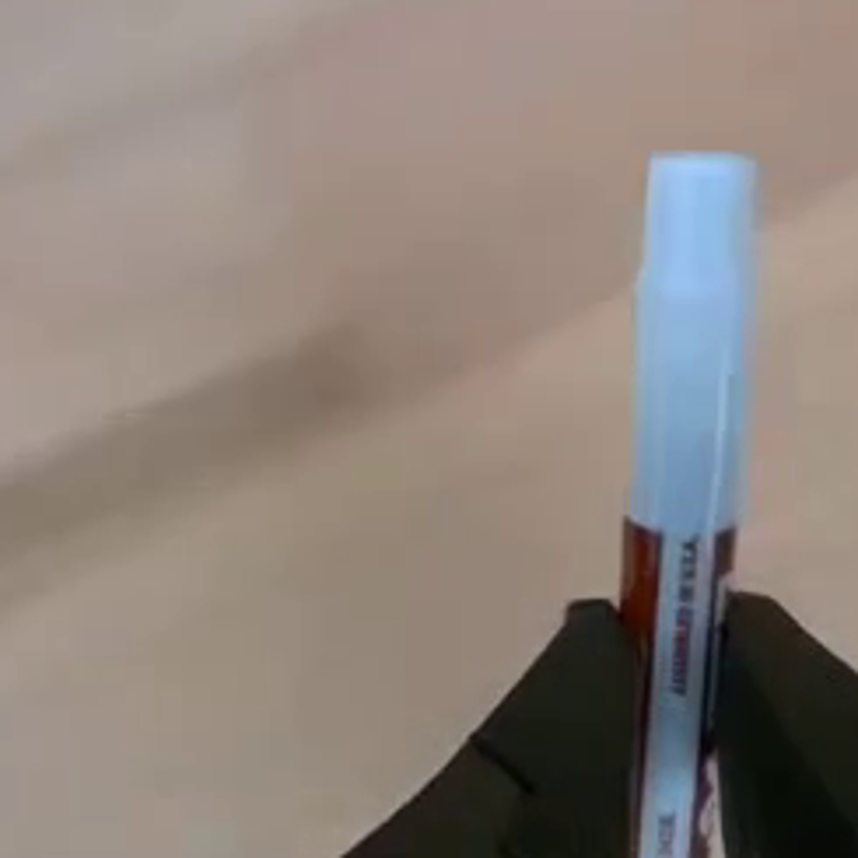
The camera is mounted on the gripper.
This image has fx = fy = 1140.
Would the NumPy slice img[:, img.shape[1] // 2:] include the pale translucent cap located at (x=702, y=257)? yes
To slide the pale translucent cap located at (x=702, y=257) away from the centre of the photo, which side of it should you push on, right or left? left
